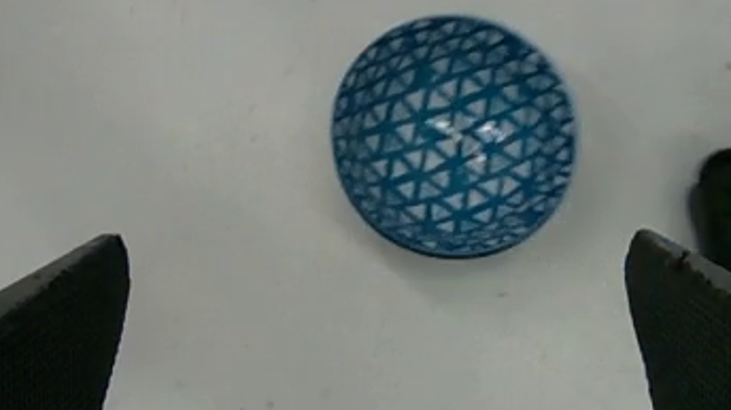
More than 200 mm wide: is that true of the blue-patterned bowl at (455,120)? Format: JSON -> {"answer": false}
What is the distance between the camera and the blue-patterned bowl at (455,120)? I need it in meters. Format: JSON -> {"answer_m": 0.445}
